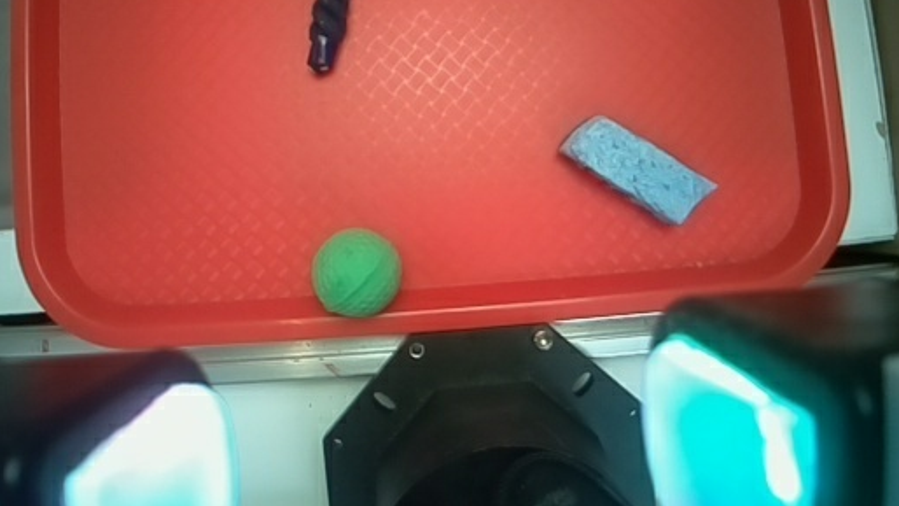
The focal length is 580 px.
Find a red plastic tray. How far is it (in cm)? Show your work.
Location: (70, 277)
Edges: (11, 59), (826, 13)
Size in the image = sqrt((826 - 11)^2 + (59 - 13)^2) = 816 px
Actual size: about 41.0 cm
Depth = focal length * actual size / size in the image = 580 * 41.0 / 816 = 29.1 cm
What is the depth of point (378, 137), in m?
0.286
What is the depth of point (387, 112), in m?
0.287
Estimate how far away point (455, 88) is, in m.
0.289
